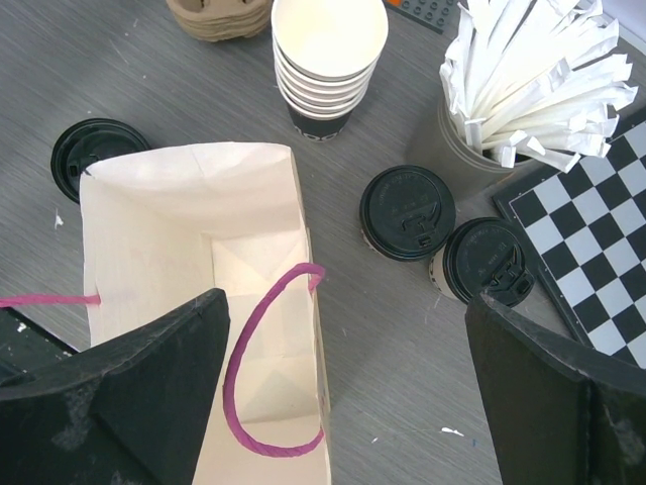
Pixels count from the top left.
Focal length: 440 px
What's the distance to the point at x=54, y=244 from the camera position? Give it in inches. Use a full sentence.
The distance from the camera to the point at x=54, y=244 is 19.5 in.

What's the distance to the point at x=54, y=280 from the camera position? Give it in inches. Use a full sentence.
The distance from the camera to the point at x=54, y=280 is 19.3 in.

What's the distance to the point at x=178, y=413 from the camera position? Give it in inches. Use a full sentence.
The distance from the camera to the point at x=178, y=413 is 4.3 in.

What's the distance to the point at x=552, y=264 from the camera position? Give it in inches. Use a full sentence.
The distance from the camera to the point at x=552, y=264 is 19.5 in.

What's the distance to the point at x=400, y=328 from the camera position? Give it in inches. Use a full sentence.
The distance from the camera to the point at x=400, y=328 is 19.6 in.

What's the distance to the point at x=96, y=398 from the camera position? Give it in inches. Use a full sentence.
The distance from the camera to the point at x=96, y=398 is 3.0 in.

